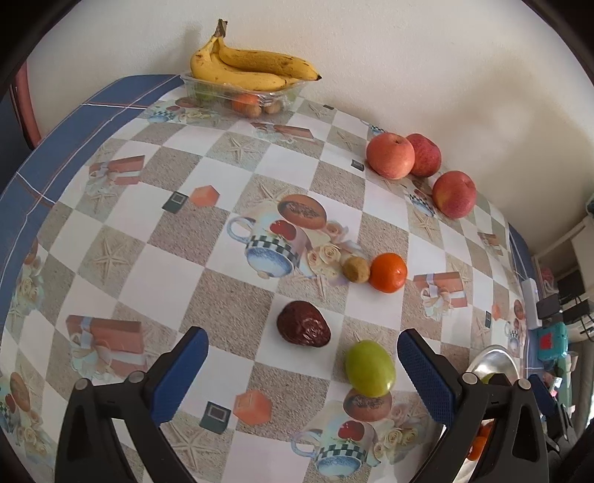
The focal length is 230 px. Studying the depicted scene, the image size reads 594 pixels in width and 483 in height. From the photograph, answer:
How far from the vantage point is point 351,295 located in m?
0.210

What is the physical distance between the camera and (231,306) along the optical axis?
17.7 cm

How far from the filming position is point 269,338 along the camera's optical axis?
0.574ft

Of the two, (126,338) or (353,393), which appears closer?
(126,338)

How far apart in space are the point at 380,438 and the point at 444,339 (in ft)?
0.441

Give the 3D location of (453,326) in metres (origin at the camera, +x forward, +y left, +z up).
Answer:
(0.228, -0.189, -0.080)

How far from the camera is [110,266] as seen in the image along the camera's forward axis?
0.512ft

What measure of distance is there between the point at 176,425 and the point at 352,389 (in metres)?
0.151

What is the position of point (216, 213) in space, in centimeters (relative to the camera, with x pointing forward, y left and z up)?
(20.6, 8.1, 4.6)

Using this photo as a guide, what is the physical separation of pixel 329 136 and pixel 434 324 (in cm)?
30.3

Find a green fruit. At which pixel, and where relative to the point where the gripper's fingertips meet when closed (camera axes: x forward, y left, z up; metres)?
(369, 368), offset (0.023, -0.052, -0.045)

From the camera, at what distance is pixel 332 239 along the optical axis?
9.04 inches

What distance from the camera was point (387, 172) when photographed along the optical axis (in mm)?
284

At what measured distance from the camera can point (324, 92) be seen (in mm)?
339

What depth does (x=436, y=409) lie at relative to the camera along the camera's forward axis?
0.064 meters

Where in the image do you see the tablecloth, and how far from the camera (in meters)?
(122, 211), 0.178 meters

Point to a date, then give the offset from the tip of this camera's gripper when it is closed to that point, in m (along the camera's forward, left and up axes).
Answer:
(302, 328), offset (0.026, -0.001, -0.013)

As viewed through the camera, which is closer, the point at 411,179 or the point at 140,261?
the point at 140,261

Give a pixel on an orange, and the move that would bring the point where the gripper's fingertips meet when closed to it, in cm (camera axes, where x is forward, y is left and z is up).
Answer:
(387, 272), offset (6.6, -7.9, 2.5)

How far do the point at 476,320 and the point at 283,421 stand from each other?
279 millimetres

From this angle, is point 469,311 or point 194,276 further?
point 469,311
